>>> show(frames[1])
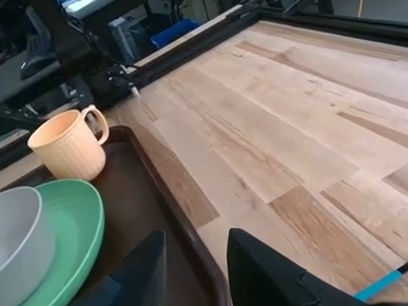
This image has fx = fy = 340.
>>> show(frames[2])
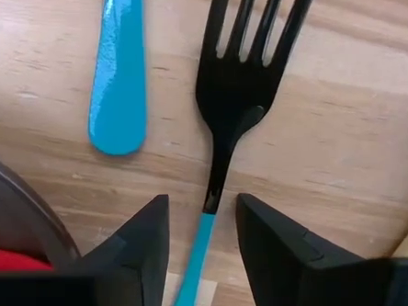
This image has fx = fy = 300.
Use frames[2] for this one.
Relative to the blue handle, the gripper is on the right.
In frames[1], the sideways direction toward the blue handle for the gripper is right.
